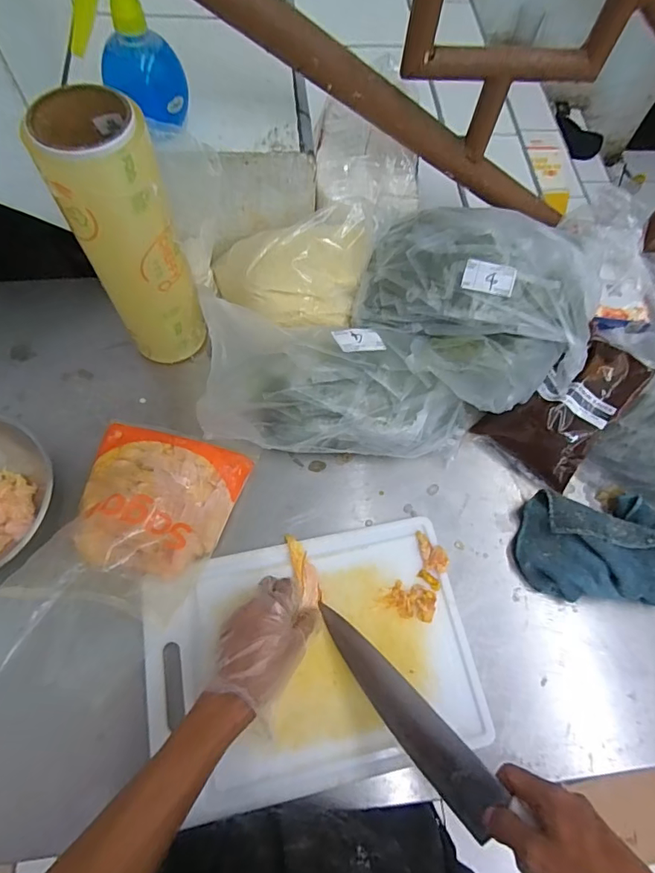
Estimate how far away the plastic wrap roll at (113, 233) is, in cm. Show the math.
Opposite edges: (60, 87), (199, 350)
Physical span ≈ 34.1 cm
Apparent span = √((199 − 60)² + (350 − 87)²) = 297 px
Focal length ≈ 470 px
Depth = focal length × physical span ÷ apparent span = 470 × 34.1 ÷ 297 = 54.0 cm
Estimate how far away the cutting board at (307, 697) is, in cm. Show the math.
Opposite edges: (147, 709), (464, 627)
Physical span ≈ 36.0 cm
Apparent span = √((464 − 147)² + (709 − 627)²) = 327 px
Depth = focal length × physical span ÷ apparent span = 470 × 36.0 ÷ 327 = 51.7 cm
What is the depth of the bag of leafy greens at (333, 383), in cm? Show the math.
Opposite edges: (209, 363), (470, 421)
Physical span ≈ 33.5 cm
Apparent span = √((470 − 209)² + (421 − 363)²) = 267 px
Depth = focal length × physical span ÷ apparent span = 470 × 33.5 ÷ 267 = 59.0 cm
